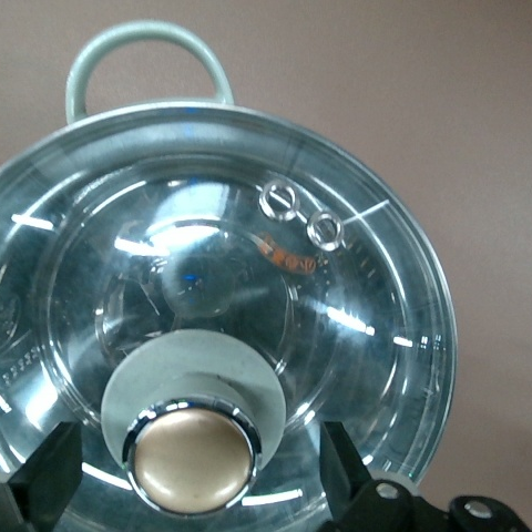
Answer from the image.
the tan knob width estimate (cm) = 3.7
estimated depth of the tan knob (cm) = 13.3
